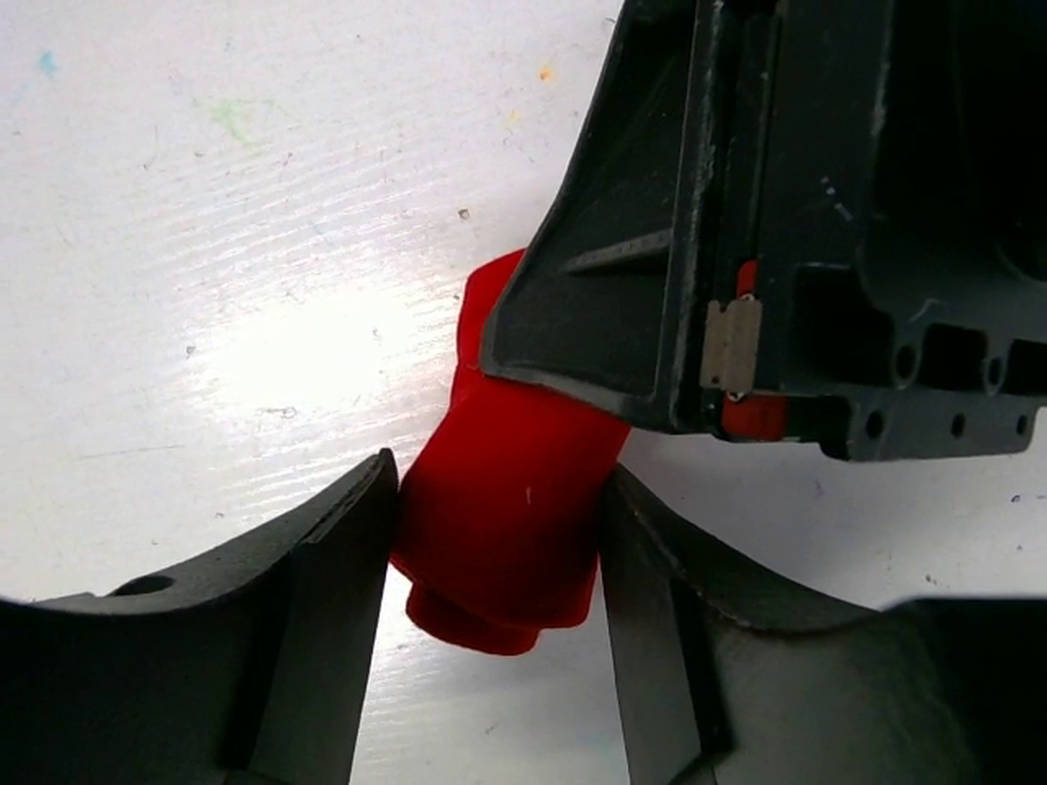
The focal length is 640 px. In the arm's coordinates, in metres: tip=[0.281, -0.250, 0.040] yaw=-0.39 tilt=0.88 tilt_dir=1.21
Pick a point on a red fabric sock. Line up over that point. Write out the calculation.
Red fabric sock: at (499, 494)
Where the gripper would land: (495, 472)
Offset right in the image ≈ 0.002 m
Offset up in the image ≈ -0.002 m
Image right, in the arm's axes = (cos(yaw), sin(yaw)) = (cos(-0.39), sin(-0.39)) = (0.925, -0.380)
Image up, in the arm's axes = (-sin(yaw), cos(yaw)) = (0.380, 0.925)
Move = offset right × image right + offset up × image up = 0.002 × (0.925, -0.380) + (-0.002) × (0.380, 0.925) = (0.001, -0.003) m
Target = tip + move = (0.281, -0.250) + (0.001, -0.003) = (0.282, -0.253) m
Length of the move = √(0.001² + (-0.003)²) = 0.003 m
Already lined up (within 0.02 m)? 0.003 < 0.02, so yes
